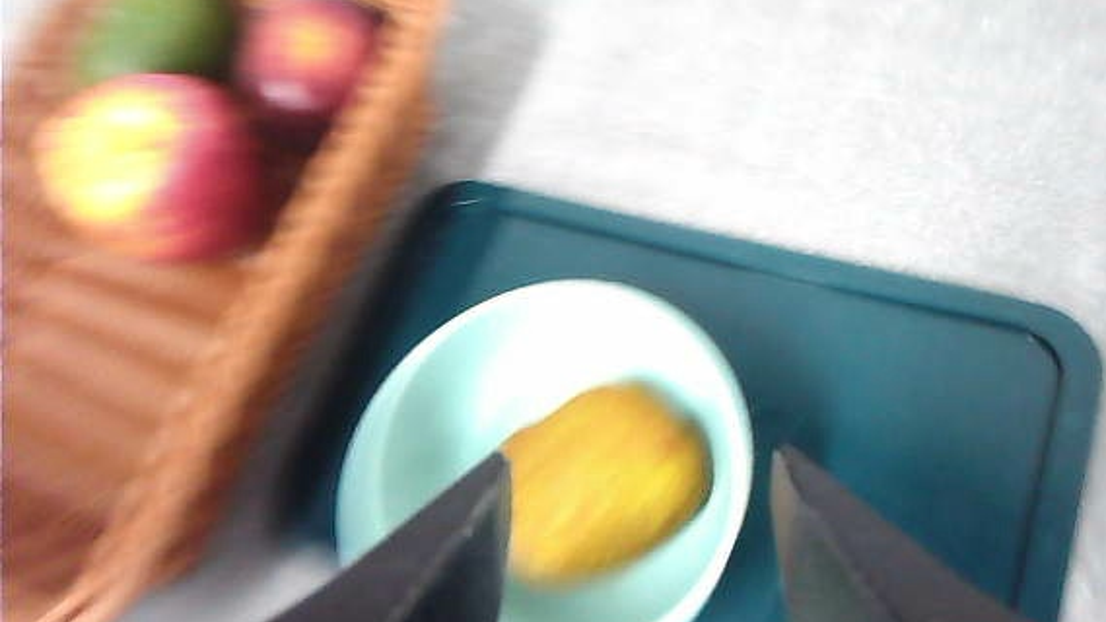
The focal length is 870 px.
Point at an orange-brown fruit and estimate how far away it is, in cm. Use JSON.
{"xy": [605, 479], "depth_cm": 26.6}
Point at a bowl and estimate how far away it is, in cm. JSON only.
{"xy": [418, 457], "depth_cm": 28.7}
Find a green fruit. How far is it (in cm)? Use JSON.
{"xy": [166, 24], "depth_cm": 36.4}
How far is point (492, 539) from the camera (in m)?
0.110
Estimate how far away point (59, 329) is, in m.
0.385
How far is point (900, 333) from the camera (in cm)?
30.6
